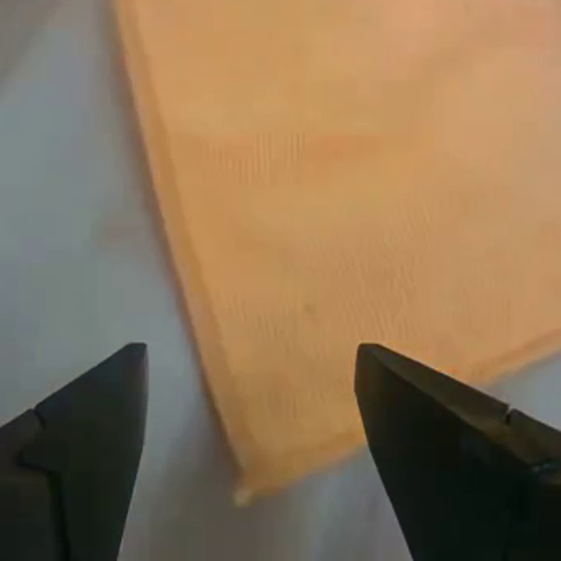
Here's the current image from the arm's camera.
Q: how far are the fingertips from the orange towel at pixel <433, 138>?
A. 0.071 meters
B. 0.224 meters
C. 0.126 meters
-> C.
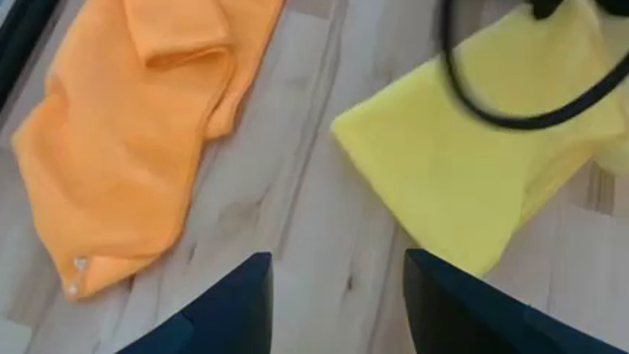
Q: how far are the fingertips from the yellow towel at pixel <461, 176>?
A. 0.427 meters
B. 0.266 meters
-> B.
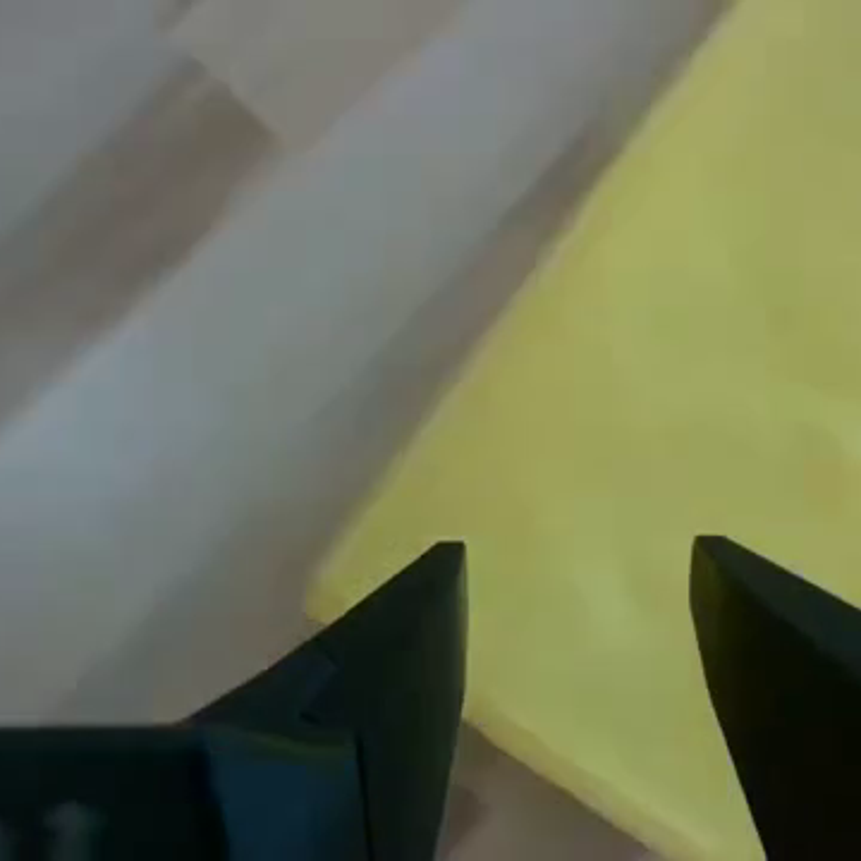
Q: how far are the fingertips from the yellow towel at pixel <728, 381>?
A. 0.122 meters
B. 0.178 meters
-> A.
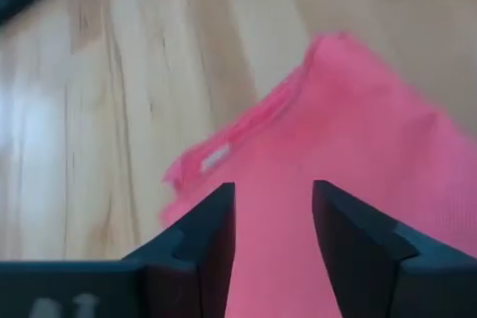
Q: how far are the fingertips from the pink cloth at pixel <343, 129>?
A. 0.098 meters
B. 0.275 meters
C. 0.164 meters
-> A.
